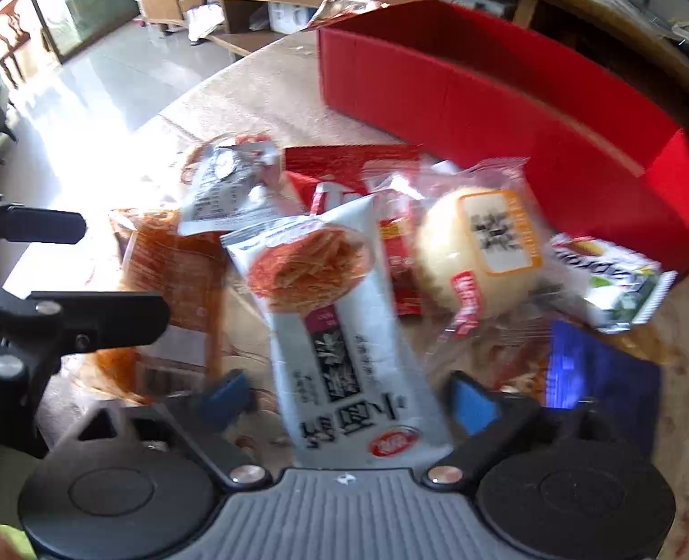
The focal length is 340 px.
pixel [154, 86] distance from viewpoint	886 mm
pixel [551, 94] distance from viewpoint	246 mm
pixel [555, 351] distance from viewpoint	111 mm
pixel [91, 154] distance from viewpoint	766 mm
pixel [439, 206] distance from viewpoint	127 mm
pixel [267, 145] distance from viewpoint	204 mm
